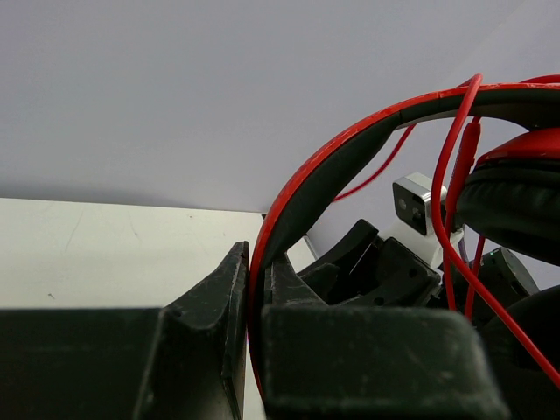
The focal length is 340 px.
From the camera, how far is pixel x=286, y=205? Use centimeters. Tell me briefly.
11.7 centimeters or so.
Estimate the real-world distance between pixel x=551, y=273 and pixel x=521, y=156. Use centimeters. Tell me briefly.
Around 65.4 centimeters.
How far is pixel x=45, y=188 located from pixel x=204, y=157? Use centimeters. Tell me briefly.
That's roughly 26.3 centimeters.
